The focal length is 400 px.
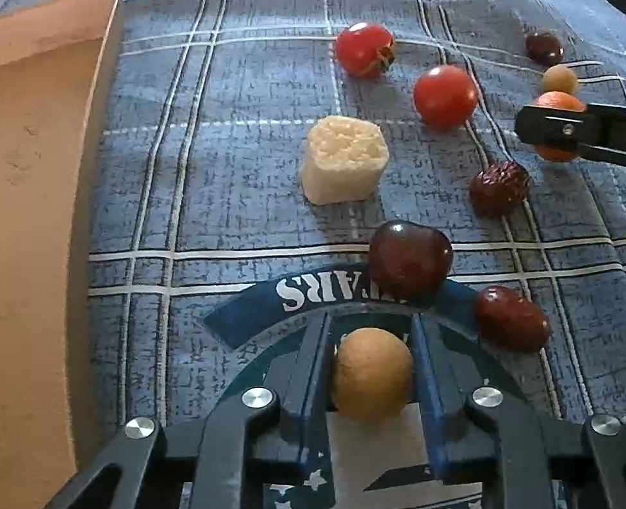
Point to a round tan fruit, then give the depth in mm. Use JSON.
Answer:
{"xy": [373, 374], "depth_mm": 108}

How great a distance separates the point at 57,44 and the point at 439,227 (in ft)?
0.887

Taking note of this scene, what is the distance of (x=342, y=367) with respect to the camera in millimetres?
110

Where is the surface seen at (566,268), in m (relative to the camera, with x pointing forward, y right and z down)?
(0.149, 0.111, 0.008)

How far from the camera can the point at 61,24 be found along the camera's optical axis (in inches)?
7.59

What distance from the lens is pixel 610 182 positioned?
0.173 m

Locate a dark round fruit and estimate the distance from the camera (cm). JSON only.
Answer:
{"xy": [410, 259], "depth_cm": 13.0}

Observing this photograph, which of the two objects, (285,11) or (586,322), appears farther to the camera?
(285,11)

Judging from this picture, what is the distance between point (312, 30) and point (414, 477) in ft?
0.785

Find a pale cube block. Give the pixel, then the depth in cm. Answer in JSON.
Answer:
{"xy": [344, 159], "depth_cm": 14.1}

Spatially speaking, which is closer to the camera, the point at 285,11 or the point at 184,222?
the point at 184,222

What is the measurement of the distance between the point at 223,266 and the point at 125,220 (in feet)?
0.162

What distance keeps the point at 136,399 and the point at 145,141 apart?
116 mm

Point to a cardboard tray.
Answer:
[6, 185]

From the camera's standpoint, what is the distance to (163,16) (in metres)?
0.224

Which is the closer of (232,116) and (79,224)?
(79,224)

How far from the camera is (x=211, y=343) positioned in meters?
0.132

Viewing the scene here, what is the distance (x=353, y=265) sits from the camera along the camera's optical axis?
148 millimetres

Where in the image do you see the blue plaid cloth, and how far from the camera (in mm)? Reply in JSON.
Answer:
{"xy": [237, 121], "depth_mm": 181}

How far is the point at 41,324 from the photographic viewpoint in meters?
0.125

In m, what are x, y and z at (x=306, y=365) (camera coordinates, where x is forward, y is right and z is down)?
(0.096, -0.002, 0.028)

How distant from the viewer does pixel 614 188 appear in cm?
17.2
